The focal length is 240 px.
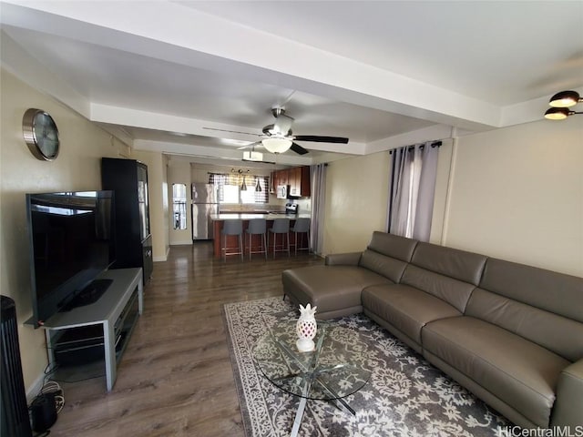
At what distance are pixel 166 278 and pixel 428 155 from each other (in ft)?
14.6

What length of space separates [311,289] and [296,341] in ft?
3.02

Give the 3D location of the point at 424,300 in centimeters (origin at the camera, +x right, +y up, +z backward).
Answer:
(132, -82, -243)

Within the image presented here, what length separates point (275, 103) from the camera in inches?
102

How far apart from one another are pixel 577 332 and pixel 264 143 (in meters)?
3.01

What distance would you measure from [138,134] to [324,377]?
14.9 feet

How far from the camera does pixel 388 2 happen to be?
119cm

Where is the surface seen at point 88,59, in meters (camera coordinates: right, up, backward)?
(-1.50, 1.18, -1.80)

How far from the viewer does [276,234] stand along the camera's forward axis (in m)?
5.97

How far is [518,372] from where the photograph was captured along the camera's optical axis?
4.96ft

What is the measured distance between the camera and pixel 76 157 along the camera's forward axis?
2480mm

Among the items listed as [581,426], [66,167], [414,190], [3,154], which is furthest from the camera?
[414,190]

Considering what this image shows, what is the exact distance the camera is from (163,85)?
7.24 ft

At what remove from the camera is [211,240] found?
729 centimetres

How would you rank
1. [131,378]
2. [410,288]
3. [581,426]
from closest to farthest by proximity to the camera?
[581,426] → [131,378] → [410,288]

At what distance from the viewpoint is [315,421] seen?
1.60 m

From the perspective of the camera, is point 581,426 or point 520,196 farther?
point 520,196

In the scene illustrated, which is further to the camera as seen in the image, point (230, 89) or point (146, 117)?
point (146, 117)

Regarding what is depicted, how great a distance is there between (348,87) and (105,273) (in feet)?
10.2

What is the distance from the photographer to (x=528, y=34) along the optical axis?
1.39 m

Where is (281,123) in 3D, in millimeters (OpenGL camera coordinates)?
(-112, 1110, -2844)

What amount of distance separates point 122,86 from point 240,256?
396 cm

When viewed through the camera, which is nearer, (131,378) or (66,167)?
(131,378)
